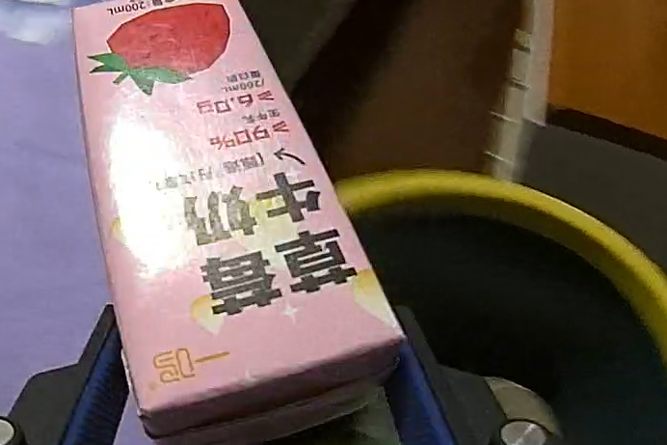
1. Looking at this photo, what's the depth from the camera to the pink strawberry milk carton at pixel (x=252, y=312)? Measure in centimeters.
Approximately 9.9cm.
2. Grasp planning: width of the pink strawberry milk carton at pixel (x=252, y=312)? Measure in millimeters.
I'd put it at 46mm.
